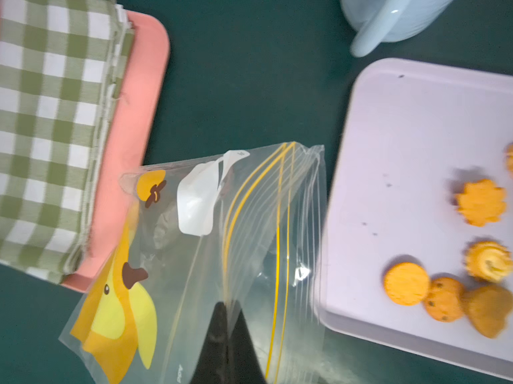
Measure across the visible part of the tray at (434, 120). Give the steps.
True size ≈ 27.6 cm
Edges: (429, 356), (474, 70)
Size in pixels = sqrt((474 - 429)^2 + (356 - 70)^2) = 290 px
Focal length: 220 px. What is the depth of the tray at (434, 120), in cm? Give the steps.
Depth = focal length * true size / size in pixels = 220 * 27.6 / 290 = 20.9 cm
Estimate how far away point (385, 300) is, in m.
0.237
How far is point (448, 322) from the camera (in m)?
0.227
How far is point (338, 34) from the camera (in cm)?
24.3
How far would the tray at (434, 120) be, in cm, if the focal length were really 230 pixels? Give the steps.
Depth = focal length * true size / size in pixels = 230 * 27.6 / 290 = 21.9 cm
